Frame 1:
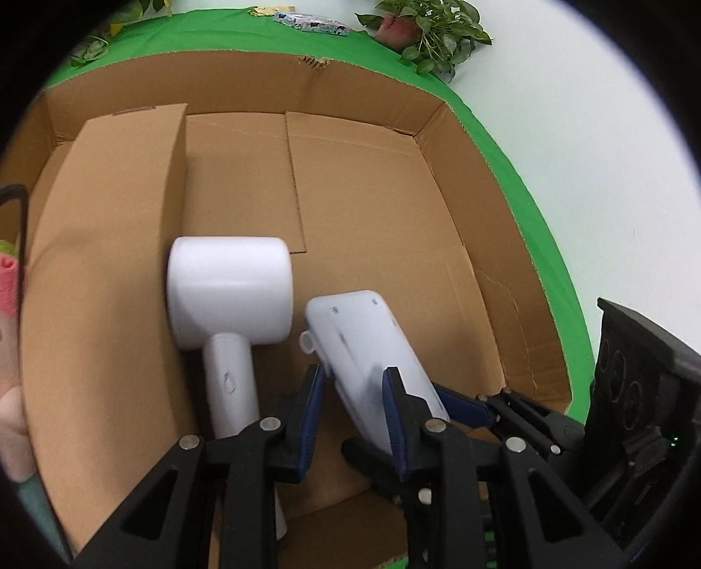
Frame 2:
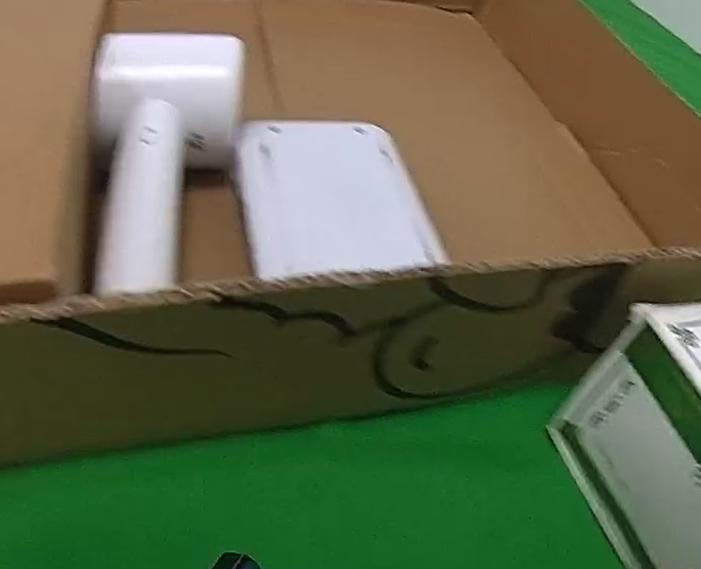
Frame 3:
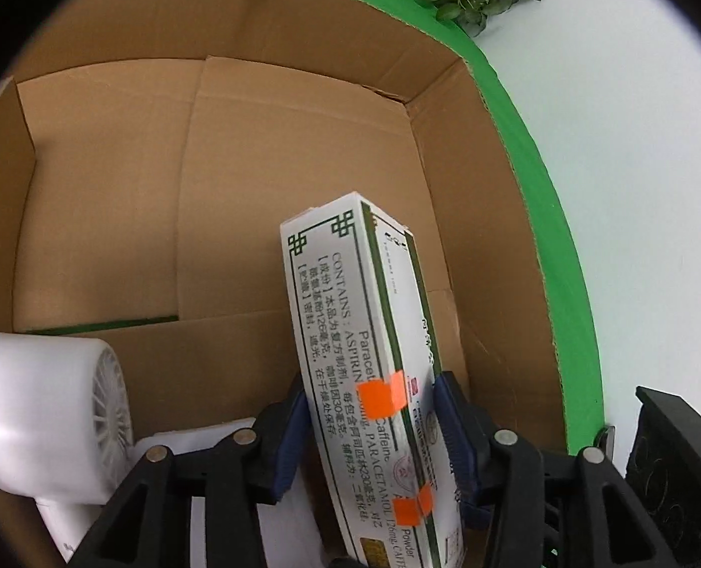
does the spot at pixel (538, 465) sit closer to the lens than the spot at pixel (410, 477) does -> Yes
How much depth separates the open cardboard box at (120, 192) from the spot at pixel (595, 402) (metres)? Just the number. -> 0.25
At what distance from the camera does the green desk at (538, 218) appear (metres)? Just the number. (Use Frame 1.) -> 0.46
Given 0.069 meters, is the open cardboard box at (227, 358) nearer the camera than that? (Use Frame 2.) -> No
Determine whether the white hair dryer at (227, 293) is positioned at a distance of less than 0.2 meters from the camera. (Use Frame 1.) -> Yes
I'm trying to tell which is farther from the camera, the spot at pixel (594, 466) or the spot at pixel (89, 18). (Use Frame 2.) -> spot at pixel (89, 18)
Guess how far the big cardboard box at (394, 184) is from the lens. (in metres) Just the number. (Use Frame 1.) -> 0.25
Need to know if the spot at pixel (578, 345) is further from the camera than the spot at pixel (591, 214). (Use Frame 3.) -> No
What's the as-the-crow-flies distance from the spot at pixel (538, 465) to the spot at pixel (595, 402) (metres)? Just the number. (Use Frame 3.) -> 0.49
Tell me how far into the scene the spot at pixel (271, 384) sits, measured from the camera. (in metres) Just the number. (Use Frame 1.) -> 0.14
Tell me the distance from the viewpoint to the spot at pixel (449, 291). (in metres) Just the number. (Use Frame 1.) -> 0.23
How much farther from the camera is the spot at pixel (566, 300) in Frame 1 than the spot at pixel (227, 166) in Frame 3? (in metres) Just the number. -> 0.25
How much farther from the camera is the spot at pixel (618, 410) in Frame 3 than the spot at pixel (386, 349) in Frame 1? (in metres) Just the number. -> 0.23
